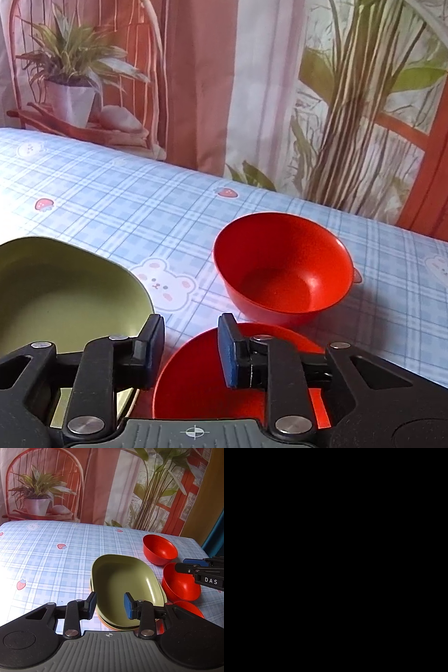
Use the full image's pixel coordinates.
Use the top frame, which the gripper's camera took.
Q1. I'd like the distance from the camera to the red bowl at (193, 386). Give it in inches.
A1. 8.7 inches

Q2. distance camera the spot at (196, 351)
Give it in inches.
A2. 8.7 inches

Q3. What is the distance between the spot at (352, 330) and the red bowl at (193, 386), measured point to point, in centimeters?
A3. 15.8 centimeters

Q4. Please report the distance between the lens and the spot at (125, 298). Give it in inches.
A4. 9.9 inches

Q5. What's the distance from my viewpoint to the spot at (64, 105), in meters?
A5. 0.635 meters

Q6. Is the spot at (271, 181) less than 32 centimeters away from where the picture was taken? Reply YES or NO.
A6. NO

